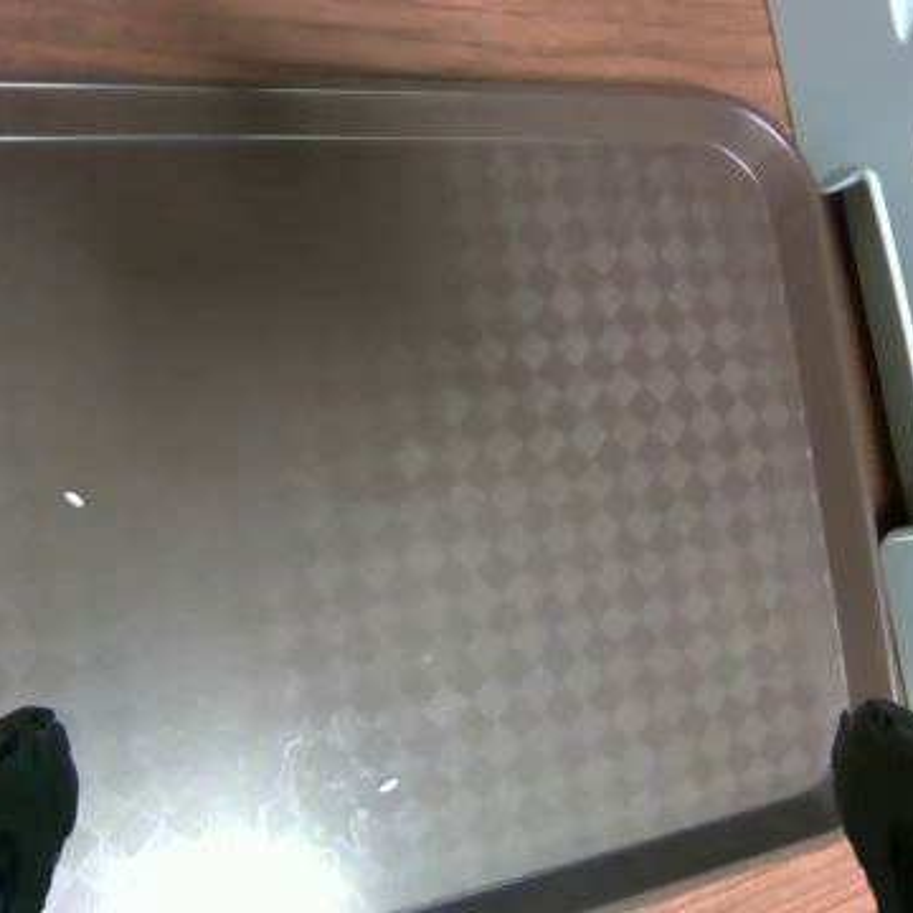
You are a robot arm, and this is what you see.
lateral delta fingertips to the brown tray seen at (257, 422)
left 2.5 inches
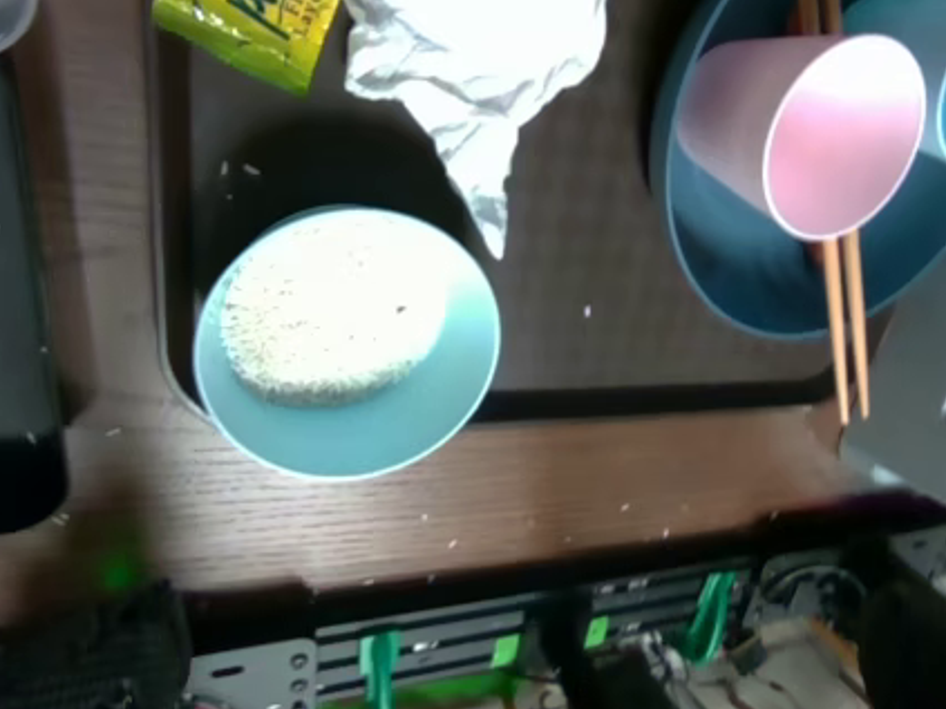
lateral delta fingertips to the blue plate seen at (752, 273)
right 4.9 inches
